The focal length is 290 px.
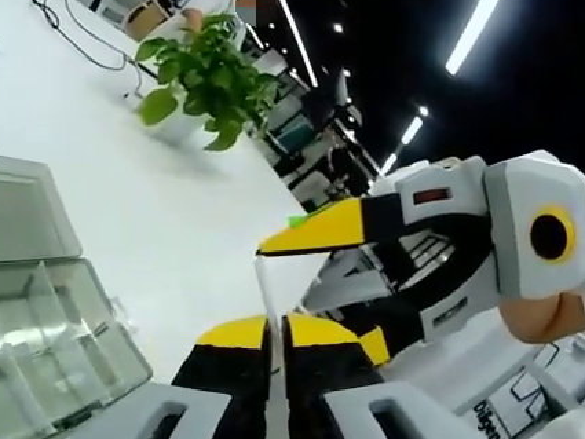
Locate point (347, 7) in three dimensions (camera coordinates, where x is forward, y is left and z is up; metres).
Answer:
(3.347, -0.866, 3.049)

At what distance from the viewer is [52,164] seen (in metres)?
0.259

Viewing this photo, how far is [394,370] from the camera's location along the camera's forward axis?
2.173m

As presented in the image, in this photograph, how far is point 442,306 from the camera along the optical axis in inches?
5.19

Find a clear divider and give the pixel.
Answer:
(269,288)

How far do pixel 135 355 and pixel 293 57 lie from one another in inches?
235.20

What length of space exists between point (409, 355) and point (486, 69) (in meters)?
2.954

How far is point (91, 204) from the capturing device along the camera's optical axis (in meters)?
0.296

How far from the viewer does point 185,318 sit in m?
0.331

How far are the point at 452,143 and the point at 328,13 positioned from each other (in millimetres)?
2868

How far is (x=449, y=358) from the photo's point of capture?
1.896 meters

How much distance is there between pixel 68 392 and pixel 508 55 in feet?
10.792

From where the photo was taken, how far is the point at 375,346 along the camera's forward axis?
12.5cm

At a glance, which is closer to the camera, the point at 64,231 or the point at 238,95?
the point at 64,231

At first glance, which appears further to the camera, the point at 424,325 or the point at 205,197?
the point at 205,197

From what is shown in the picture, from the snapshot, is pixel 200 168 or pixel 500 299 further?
pixel 200 168

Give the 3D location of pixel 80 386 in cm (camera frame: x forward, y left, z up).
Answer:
(15.4, 16.1, -13.9)

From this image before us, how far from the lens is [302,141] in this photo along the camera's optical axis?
2098 mm
